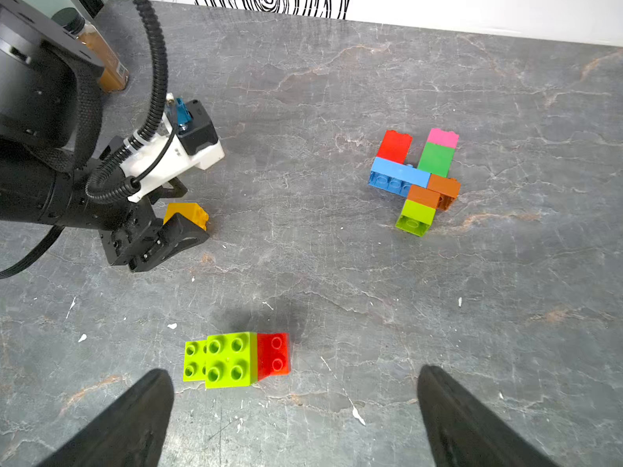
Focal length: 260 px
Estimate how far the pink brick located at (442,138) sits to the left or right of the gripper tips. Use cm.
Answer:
right: 17.2 centimeters
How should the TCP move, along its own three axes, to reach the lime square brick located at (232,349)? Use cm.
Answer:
left: 5.2 centimeters, down: 9.1 centimeters, forward: 9.0 centimeters
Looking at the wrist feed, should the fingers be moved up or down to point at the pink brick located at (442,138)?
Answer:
up
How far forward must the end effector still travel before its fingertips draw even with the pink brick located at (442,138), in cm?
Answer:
26.3 centimeters
